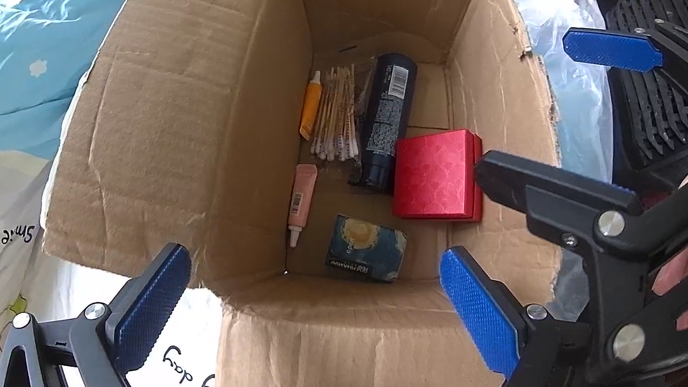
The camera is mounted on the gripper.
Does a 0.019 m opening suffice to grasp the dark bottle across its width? no
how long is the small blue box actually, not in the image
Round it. Physically, the small blue box is about 0.06 m in length.
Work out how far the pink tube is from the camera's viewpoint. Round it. The depth of the pink tube is 0.27 m.
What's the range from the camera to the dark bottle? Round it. The distance between the camera and the dark bottle comes out to 0.27 m.
